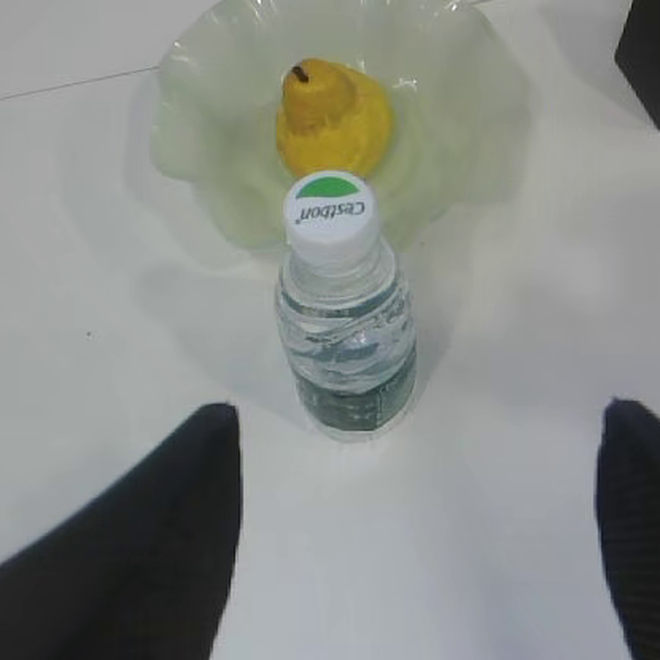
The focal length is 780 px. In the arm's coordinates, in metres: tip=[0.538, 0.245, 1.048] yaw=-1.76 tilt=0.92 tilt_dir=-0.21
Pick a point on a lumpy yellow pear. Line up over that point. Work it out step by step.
Lumpy yellow pear: pixel (334, 118)
Where the gripper would land: (394, 638)
Offset right in the picture ~ -0.038 m
Offset up in the picture ~ 0.250 m
Picture right, in the arm's axes = (cos(yaw), sin(yaw)) = (cos(-1.76), sin(-1.76)) = (-0.188, -0.982)
Picture up, in the arm's axes = (-sin(yaw), cos(yaw)) = (0.982, -0.188)
Move = offset right * picture right + offset up * picture up = -0.038 * (-0.188, -0.982) + 0.250 * (0.982, -0.188) = (0.253, -0.010) m
New position = tip + move = (0.538, 0.245) + (0.253, -0.010) = (0.791, 0.235) m
Distance to move = sqrt(0.253**2 + (-0.010)**2) = 0.253 m
Lined up already (within 0.02 m)? 0.253 >= 0.02, so no
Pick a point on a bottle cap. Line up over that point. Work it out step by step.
Bottle cap: pixel (331, 218)
Where the gripper would land: (394, 638)
Offset right in the picture ~ -0.026 m
Offset up in the picture ~ 0.108 m
Picture right, in the arm's axes = (cos(yaw), sin(yaw)) = (cos(-1.76), sin(-1.76)) = (-0.188, -0.982)
Picture up, in the arm's axes = (-sin(yaw), cos(yaw)) = (0.982, -0.188)
Move = offset right * picture right + offset up * picture up = -0.026 * (-0.188, -0.982) + 0.108 * (0.982, -0.188) = (0.111, 0.005) m
New position = tip + move = (0.538, 0.245) + (0.111, 0.005) = (0.649, 0.250) m
Distance to move = sqrt(0.111**2 + 0.005**2) = 0.111 m
Lined up already (within 0.02 m)? 0.111 >= 0.02, so no
